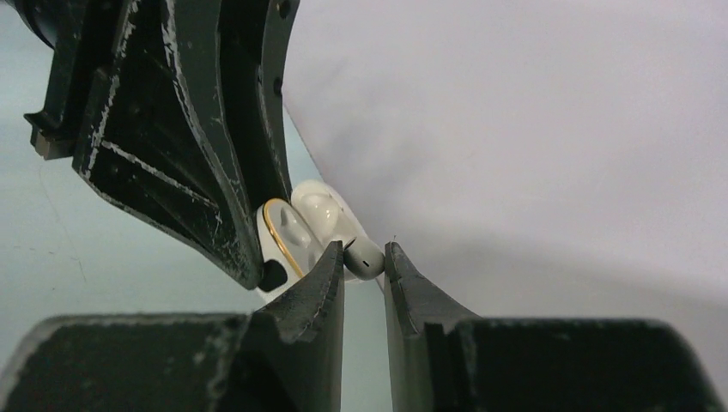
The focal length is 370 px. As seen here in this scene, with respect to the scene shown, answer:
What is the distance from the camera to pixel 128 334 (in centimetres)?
3.4

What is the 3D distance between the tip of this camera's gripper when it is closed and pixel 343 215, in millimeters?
22

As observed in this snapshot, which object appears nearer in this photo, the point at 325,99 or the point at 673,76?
the point at 673,76

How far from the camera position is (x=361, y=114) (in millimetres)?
628

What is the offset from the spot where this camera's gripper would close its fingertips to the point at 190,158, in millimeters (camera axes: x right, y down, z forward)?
(-65, -35, -14)

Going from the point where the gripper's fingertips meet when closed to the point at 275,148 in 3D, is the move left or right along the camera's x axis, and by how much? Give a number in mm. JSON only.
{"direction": "left", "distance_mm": 41}

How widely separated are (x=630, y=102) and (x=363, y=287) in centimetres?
44.9

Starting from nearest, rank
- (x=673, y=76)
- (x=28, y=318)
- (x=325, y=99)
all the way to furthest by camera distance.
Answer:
1. (x=28, y=318)
2. (x=673, y=76)
3. (x=325, y=99)

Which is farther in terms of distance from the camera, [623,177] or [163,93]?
[623,177]

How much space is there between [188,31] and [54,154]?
71mm

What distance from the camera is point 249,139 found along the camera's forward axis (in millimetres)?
166

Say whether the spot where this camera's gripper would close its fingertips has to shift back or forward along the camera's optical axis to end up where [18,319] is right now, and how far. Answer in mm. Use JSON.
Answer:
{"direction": "forward", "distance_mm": 188}

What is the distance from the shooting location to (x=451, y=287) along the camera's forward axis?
573 millimetres

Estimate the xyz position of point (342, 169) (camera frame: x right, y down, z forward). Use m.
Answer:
(-0.046, -0.069, 0.674)

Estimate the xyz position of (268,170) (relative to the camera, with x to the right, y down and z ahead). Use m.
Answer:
(-0.045, -0.017, 0.168)

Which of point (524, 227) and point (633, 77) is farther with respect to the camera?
point (524, 227)

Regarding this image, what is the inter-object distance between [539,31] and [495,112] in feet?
0.351

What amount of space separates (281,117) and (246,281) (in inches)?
2.99

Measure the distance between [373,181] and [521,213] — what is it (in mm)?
247

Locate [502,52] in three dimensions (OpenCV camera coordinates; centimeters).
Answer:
(17.6, -20.1, 47.6)

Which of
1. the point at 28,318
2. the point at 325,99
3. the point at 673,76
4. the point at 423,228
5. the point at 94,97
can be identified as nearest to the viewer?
the point at 94,97

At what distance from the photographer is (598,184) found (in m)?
0.433

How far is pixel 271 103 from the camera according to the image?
6.50 inches

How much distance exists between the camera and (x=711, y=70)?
0.364 meters

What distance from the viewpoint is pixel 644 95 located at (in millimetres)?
396

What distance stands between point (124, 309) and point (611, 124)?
57.8 centimetres

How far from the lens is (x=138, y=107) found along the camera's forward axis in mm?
131
